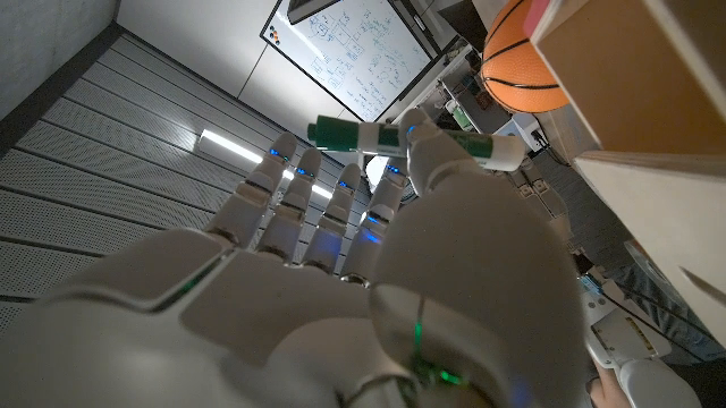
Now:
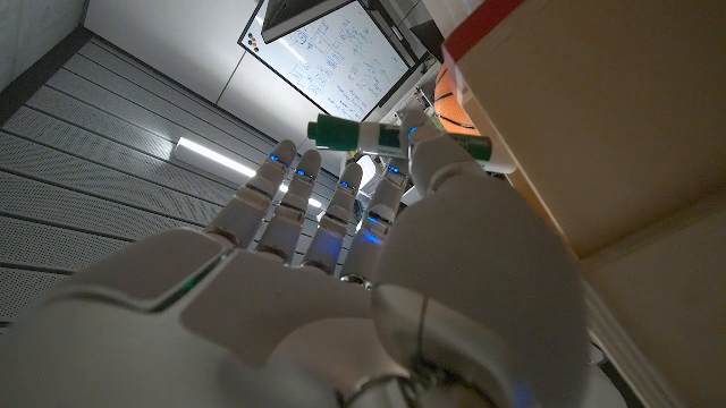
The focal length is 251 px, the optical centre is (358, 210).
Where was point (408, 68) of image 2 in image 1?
[431, 60]
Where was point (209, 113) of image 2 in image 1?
[231, 107]
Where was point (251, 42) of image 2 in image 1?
[272, 35]
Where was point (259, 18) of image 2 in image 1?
[280, 13]
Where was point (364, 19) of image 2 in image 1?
[386, 9]
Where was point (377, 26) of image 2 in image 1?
[398, 16]
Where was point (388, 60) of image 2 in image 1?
[409, 52]
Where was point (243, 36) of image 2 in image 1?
[265, 29]
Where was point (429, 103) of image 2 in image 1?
[451, 96]
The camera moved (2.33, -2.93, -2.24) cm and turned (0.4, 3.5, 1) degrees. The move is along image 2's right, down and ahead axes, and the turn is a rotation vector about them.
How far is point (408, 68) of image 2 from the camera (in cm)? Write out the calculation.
Match in image 1: (431, 60)
Lens distortion: small, but non-square pixels can throw off triangulation
Depth ≈ 221.3 cm
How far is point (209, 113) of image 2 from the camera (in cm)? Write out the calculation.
Match in image 1: (231, 107)
Lens distortion: small, but non-square pixels can throw off triangulation
Depth ≈ 215.9 cm
